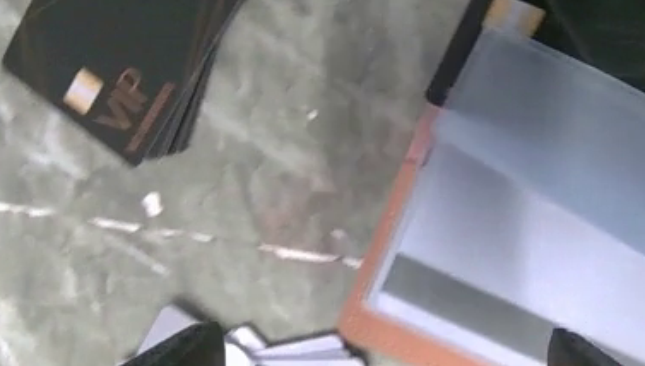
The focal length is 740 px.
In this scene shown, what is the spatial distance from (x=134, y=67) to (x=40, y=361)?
0.11 metres

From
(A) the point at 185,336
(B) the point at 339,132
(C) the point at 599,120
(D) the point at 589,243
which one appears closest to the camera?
(A) the point at 185,336

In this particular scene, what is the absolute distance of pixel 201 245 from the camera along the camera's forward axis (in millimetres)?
242

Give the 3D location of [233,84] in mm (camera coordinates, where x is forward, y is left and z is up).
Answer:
(231, 26, 29)

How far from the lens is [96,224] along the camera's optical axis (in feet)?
0.82

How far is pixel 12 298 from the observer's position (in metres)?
0.26

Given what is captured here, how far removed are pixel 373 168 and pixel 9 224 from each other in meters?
0.13

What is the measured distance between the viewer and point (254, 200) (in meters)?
0.23

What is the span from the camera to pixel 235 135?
23.4cm

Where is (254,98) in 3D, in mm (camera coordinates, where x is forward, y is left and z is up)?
(230, 20, 25)

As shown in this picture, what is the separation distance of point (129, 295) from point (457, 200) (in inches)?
4.50

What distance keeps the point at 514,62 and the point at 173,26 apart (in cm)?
10.8

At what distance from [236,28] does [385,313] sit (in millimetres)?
97

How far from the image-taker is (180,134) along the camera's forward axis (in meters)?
0.24

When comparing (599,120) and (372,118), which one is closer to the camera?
(599,120)

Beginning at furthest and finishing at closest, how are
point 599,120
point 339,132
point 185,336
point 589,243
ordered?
point 339,132 > point 589,243 > point 599,120 > point 185,336

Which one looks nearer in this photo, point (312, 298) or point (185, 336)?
point (185, 336)

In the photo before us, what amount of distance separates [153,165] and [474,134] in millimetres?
112

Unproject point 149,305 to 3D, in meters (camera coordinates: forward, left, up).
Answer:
(0.251, 0.057, -0.041)

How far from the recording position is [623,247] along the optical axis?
0.649 ft

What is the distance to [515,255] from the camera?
211mm

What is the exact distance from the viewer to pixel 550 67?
0.539 ft
